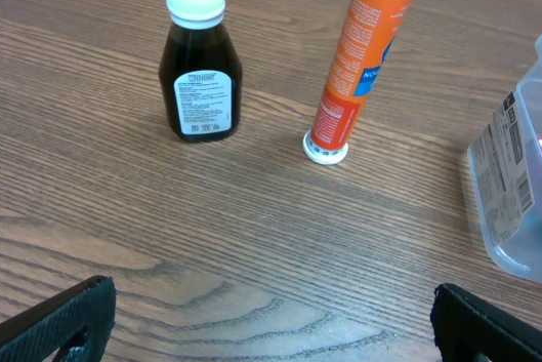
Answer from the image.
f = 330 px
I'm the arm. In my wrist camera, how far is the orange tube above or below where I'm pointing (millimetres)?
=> 49 mm up.
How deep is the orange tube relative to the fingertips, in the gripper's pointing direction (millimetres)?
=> Around 118 mm.
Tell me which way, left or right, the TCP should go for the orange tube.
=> Right.
